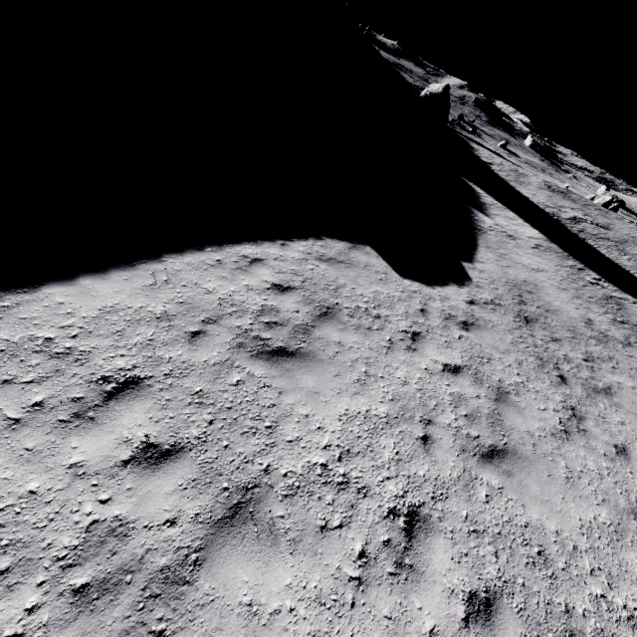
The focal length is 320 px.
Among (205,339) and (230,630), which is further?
(205,339)

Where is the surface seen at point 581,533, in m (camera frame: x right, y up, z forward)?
(4.06, -3.32, 4.91)

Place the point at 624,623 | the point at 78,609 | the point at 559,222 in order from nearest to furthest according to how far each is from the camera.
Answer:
1. the point at 78,609
2. the point at 624,623
3. the point at 559,222

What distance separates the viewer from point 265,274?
7191 millimetres

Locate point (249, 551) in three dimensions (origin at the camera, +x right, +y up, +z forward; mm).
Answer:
(-720, -2430, 3316)

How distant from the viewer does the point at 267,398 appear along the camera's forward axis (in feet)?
15.7

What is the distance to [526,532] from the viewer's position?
15.0 ft

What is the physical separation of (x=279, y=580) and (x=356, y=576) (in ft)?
2.82

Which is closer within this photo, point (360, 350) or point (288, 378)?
point (288, 378)

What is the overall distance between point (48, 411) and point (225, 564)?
2648 millimetres

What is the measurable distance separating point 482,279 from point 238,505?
11.6 meters

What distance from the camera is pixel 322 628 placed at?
3.05 meters

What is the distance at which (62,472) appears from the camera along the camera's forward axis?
3.30 m

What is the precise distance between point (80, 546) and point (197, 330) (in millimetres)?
3041

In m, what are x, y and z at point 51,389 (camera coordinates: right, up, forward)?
(-3.26, -0.87, 3.88)

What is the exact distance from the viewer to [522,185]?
27.3 m

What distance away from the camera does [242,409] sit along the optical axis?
4.52 meters

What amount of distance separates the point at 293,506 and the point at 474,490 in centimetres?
286

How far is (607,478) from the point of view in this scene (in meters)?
6.10

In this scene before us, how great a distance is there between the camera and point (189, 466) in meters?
3.75

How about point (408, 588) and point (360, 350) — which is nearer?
point (408, 588)

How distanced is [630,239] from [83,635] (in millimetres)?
35439

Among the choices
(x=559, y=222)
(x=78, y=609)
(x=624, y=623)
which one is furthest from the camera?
(x=559, y=222)
